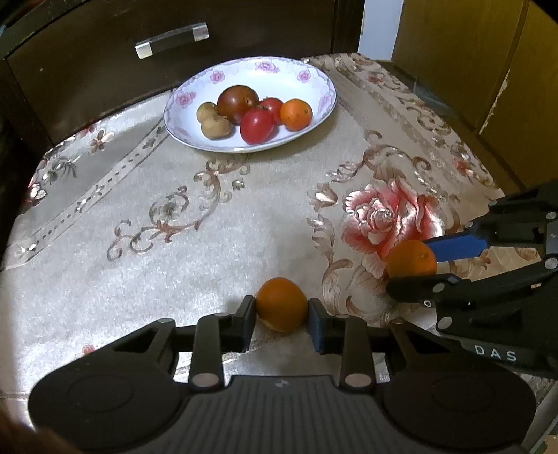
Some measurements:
How much farther away does pixel <216, 266> sit than pixel <390, 287>? Give it in cm.
3.0

does pixel <203, 292> sit further than 30 centimetres away from the lens
Reply YES or NO.
NO

Please give distance of pixel <390, 287> from pixel <210, 327>. Give it in cm.
11.9

Distance from pixel <203, 292> to pixel <386, 184>? Give it in cm.
17.8

What distance separates pixel <210, 327> from the camera? Give it in cm.
9.0

